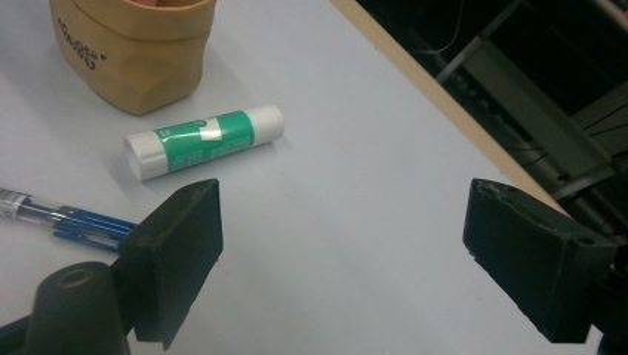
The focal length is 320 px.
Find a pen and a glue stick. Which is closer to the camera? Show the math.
Pen: at (59, 218), depth ≈ 14.5 cm
Glue stick: at (202, 141), depth ≈ 18.3 cm
Depths: 14.5 < 18.3
Answer: pen
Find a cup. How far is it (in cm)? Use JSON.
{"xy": [135, 51], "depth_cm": 16.0}
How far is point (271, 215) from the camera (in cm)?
20.4
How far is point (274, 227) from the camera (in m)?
0.20
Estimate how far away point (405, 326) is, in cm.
20.5
